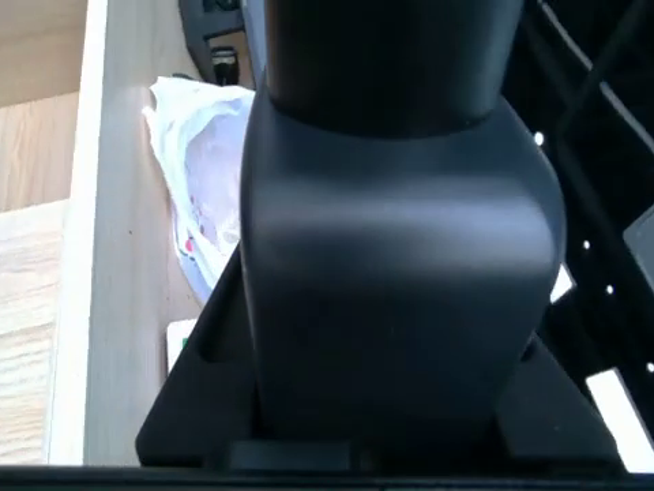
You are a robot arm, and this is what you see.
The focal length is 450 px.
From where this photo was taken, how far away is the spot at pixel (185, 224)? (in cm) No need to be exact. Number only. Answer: 46
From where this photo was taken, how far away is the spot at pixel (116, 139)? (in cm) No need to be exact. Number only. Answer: 36
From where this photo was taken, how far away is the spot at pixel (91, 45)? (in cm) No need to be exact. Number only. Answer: 37
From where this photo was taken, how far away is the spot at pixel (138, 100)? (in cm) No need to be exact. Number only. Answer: 44
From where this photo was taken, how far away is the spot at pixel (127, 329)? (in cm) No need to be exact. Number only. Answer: 31
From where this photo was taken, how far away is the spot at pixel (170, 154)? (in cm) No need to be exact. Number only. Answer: 45
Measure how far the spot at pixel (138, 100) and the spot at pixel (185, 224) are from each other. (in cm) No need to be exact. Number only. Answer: 13
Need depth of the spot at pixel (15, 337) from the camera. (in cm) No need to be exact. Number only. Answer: 25
